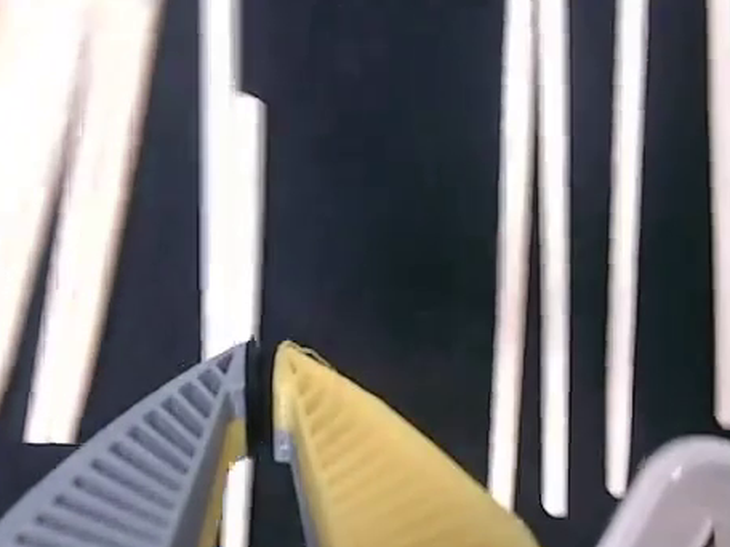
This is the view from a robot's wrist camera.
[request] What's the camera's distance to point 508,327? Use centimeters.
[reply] Its depth is about 19.4 cm.
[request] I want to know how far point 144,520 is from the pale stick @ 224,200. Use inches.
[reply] approx 3.9 in
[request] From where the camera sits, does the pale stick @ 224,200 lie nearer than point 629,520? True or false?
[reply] True
